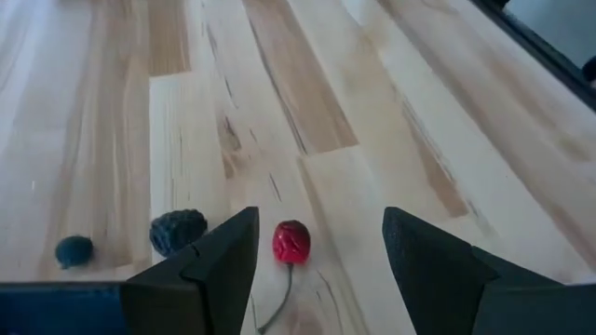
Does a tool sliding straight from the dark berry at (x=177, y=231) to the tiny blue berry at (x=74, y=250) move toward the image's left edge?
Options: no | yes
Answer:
yes
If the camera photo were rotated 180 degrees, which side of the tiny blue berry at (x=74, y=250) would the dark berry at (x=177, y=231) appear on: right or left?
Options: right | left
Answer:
left
